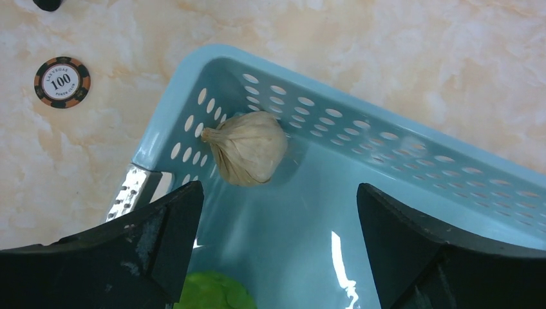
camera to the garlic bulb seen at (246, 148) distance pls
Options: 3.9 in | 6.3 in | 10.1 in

6.3 in

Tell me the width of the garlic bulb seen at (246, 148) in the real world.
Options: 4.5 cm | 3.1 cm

4.5 cm

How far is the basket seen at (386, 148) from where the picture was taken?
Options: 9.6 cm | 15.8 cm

15.8 cm

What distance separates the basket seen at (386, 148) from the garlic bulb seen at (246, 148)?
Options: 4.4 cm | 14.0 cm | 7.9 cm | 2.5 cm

7.9 cm

